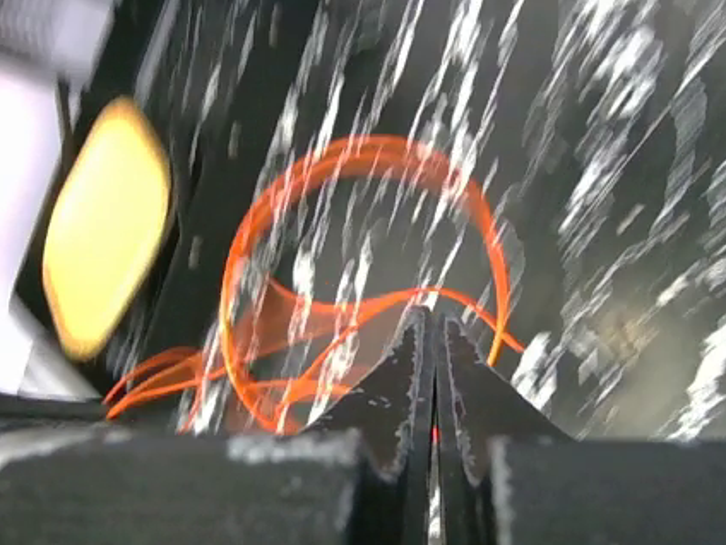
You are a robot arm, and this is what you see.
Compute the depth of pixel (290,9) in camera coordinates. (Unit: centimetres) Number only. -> 54
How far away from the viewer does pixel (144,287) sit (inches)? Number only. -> 24
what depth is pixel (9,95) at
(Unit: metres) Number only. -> 0.71
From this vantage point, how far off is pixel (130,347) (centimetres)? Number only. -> 61
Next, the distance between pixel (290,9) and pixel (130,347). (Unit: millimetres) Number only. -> 316
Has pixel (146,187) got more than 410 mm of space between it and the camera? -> Yes.
